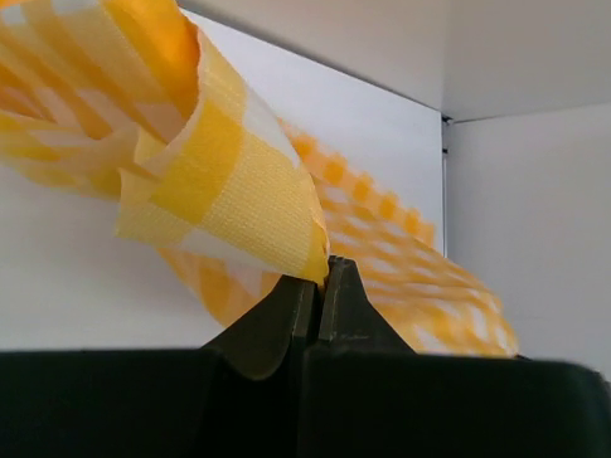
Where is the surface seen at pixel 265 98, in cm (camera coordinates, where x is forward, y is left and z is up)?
(55.5, 4.4, 14.6)

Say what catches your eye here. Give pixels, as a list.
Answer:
- cloth (192, 157)

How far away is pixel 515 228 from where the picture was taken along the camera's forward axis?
82.2 cm

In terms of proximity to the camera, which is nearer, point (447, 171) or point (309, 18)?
point (309, 18)

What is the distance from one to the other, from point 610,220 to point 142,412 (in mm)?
833

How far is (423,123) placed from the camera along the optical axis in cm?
80.3

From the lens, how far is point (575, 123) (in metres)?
0.76

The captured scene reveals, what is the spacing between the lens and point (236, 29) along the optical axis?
0.54 metres

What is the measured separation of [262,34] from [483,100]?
0.38 metres

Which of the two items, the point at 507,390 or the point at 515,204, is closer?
the point at 507,390

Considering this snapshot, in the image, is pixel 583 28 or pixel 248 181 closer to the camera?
pixel 248 181

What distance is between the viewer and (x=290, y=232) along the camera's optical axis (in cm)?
11.8

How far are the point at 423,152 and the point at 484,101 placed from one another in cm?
12.5

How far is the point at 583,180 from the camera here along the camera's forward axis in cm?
74.6

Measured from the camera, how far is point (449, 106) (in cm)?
80.6

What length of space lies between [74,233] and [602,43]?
552 mm

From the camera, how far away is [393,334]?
8.9 cm

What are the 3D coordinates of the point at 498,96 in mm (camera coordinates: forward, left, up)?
(723, -292, 202)
